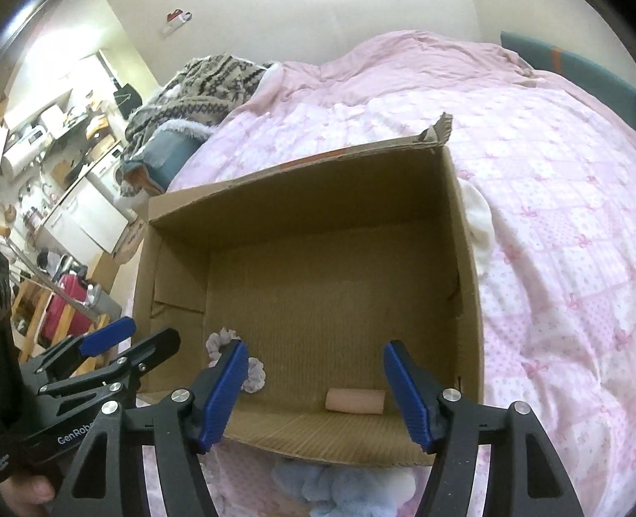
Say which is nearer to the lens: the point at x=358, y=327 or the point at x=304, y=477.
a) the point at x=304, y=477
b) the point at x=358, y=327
a

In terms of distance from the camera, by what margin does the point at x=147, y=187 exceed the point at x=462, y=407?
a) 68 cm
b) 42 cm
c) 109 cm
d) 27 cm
b

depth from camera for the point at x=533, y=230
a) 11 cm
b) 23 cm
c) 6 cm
b

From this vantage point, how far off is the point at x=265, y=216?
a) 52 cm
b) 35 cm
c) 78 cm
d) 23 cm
d

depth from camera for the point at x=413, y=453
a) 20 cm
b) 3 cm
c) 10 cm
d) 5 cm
c

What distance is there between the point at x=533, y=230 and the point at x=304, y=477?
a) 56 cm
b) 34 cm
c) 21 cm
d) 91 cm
b

